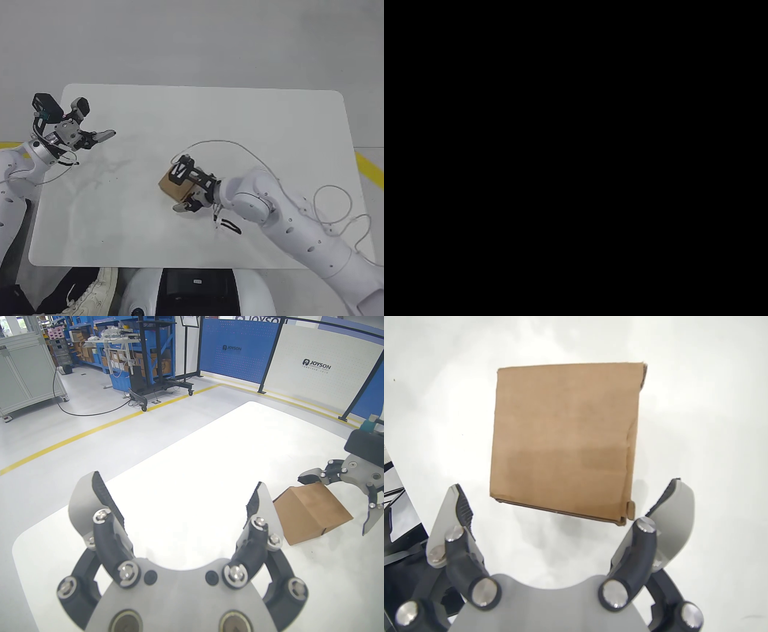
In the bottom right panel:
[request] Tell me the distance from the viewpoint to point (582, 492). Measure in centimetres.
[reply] ~9.5 centimetres
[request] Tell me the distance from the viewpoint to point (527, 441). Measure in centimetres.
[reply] ~9.6 centimetres
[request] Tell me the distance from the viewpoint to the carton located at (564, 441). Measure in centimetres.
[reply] ~9.2 centimetres
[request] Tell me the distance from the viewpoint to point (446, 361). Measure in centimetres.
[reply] ~18.0 centimetres
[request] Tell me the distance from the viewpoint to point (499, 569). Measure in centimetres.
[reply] ~20.1 centimetres
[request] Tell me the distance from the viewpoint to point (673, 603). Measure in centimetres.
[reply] ~7.2 centimetres
